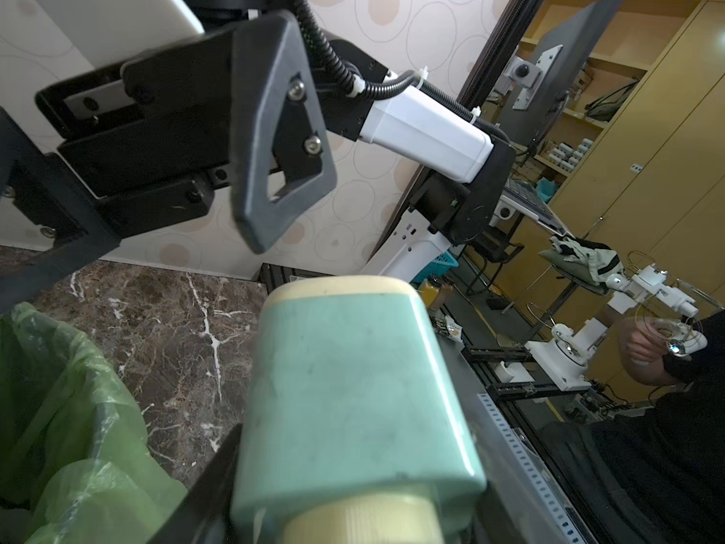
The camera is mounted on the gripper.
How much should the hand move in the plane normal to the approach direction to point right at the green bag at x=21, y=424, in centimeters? left: 23.9cm; down: 11.7cm
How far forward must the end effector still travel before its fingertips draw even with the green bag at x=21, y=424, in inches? 3.6in
